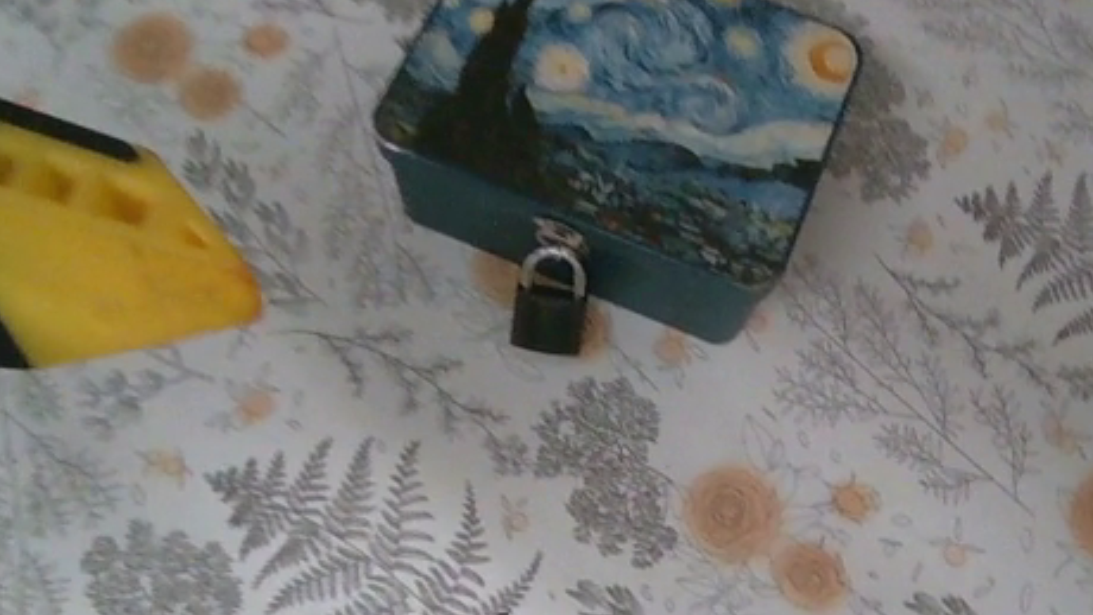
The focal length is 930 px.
<question>To grasp the padlock, what opening width is needed?</question>
<answer>1.2 in</answer>
<question>Where along the depth axis is the padlock, counting from the camera?</question>
<answer>15.7 in</answer>
<question>please estimate depth for the blue starry-night box</question>
<answer>14.8 in</answer>
